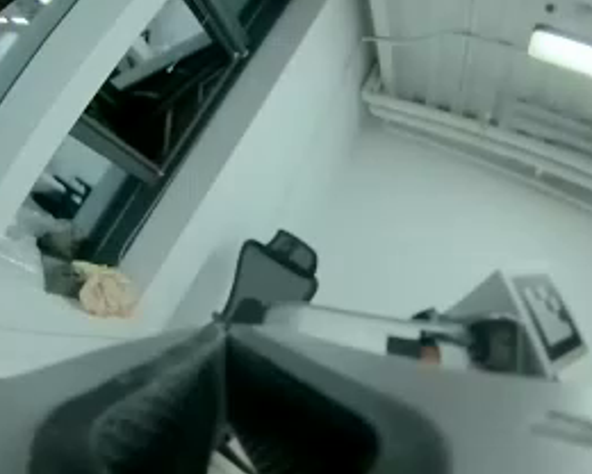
From where the picture was taken, the spot at <420, 199> is about 2.55 m away.
The distance from the camera to the spot at <165, 71> is 1.56 m.
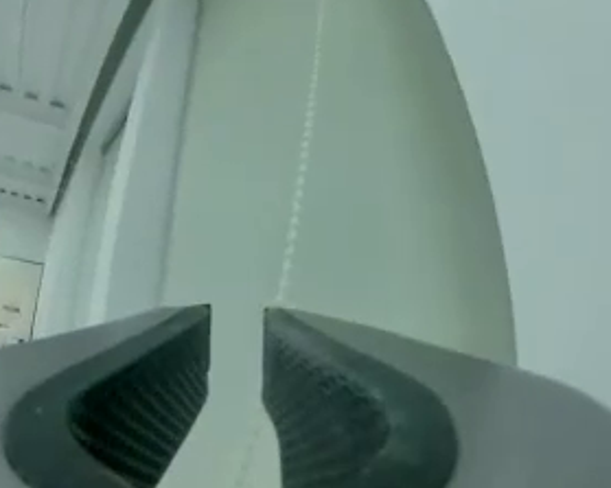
From where the picture was taken, the spot at <139, 49> is about 1.25 m away.
The distance from the camera to the spot at <301, 93> is 0.45 m.
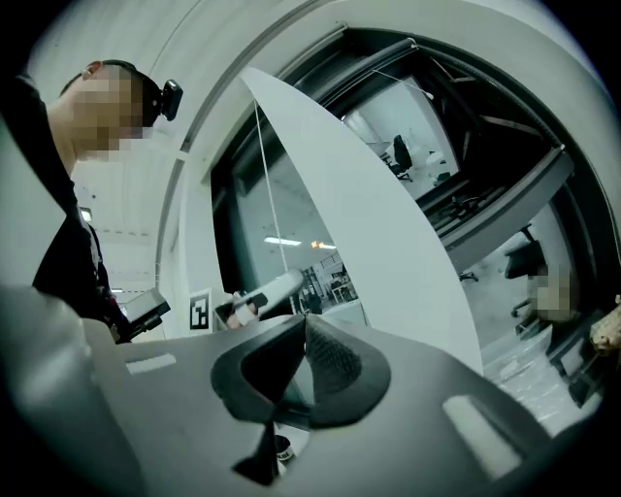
From where the picture was taken, the spot at <235, 199> is about 1.14 m away.
The distance from the camera to the spot at <403, 277> is 0.11 m.
